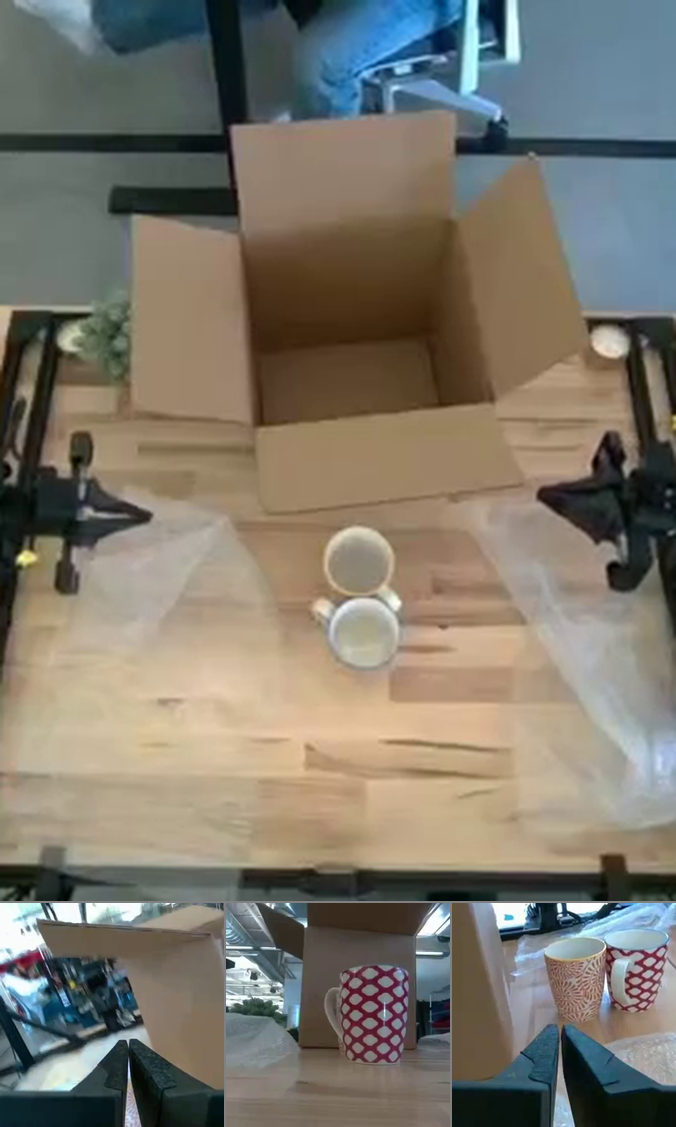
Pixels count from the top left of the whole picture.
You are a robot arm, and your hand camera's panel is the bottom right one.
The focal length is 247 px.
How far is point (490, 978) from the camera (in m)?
0.227
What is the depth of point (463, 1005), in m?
0.233
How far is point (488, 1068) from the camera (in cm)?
27.5
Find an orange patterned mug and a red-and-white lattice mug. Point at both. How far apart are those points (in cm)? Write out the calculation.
Orange patterned mug: at (577, 978), depth ≈ 31.7 cm
Red-and-white lattice mug: at (638, 967), depth ≈ 32.1 cm
Gap across the image ≈ 8.1 cm
Depth gap = 32.1 − 31.7 = 0.4 cm
Distance = √(gap across the image² + depth gap²) = √(8.1² + 0.4²) = 8.1 cm
